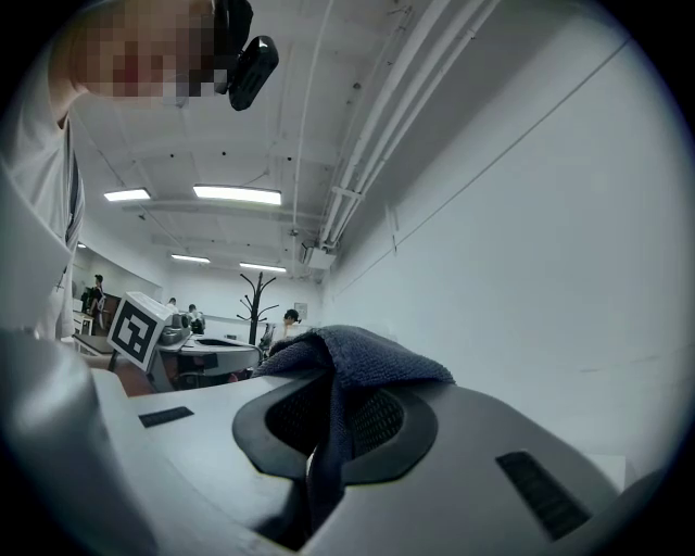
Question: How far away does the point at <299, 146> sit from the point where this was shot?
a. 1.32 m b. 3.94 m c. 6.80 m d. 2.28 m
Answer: a. 1.32 m

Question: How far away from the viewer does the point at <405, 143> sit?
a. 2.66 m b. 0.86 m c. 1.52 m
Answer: c. 1.52 m

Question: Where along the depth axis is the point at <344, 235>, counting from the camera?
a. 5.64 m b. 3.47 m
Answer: b. 3.47 m

